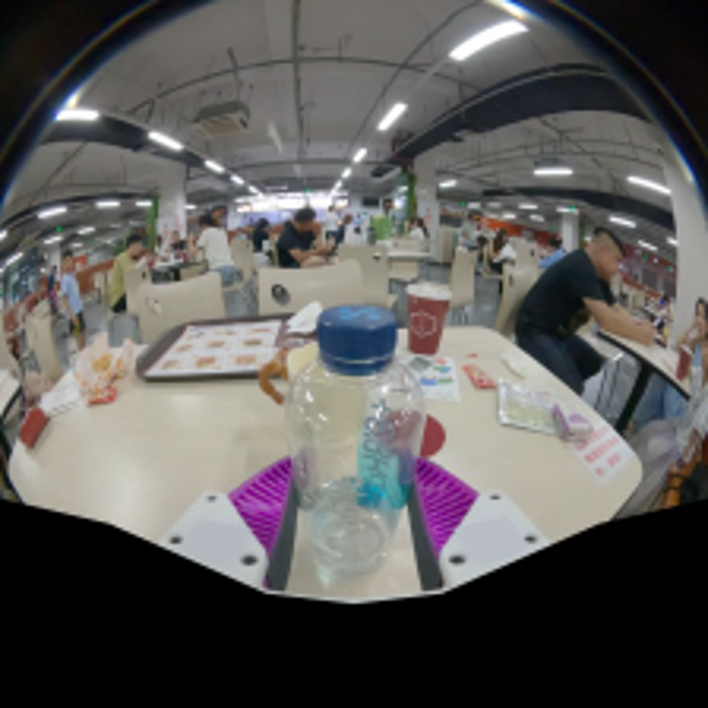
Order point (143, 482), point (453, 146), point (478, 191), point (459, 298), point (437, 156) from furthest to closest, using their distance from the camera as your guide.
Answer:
point (478, 191)
point (437, 156)
point (453, 146)
point (459, 298)
point (143, 482)

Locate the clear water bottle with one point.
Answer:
(346, 428)

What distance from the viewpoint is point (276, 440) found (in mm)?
318

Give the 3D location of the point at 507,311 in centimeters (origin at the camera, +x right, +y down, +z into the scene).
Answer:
(81.2, -22.1, 131.1)

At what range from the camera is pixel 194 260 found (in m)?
2.372

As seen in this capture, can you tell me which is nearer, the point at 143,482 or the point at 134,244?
the point at 143,482

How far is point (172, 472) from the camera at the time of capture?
0.247 meters

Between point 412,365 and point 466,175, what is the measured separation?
25.451 feet

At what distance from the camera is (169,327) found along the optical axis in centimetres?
78.0

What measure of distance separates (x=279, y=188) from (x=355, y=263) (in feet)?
23.803

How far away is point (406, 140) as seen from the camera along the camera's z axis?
4.986 meters

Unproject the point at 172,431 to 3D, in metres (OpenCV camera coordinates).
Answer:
(-0.255, 0.110, 0.310)

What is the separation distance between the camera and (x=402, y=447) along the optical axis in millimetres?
92

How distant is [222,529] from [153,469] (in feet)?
0.923

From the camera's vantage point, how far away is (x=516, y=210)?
20.123 feet

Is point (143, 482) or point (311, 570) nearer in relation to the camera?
point (311, 570)

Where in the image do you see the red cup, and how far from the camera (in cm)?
(428, 320), 50.1 cm

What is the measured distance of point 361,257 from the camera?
1.763m

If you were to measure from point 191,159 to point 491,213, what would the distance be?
25.249 feet

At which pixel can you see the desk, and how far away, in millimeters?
(191,444), 296 millimeters
